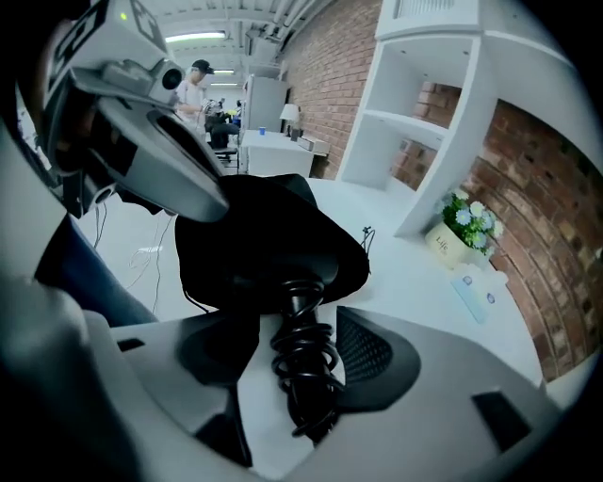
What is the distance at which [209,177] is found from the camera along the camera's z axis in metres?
0.076

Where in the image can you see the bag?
(264, 235)

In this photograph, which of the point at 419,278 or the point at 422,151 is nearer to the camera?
the point at 419,278

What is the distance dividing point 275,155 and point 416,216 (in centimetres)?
92.7

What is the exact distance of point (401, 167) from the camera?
0.516 metres

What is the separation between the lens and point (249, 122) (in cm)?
171.6

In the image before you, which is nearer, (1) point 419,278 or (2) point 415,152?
(1) point 419,278

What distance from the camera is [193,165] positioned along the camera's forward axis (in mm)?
65

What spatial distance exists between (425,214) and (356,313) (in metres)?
0.378

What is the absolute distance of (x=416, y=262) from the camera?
0.264 m

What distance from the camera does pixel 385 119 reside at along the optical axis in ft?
0.901

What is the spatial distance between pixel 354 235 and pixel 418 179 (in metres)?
0.467

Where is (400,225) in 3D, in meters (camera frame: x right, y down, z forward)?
(0.232, -0.029, 0.288)

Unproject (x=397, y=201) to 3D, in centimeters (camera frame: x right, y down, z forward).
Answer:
(36.6, -13.6, 47.0)

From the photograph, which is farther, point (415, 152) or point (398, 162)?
point (398, 162)

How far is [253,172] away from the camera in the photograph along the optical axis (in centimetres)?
94.4

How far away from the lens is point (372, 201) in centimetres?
41.7

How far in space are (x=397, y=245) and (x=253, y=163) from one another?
975 millimetres
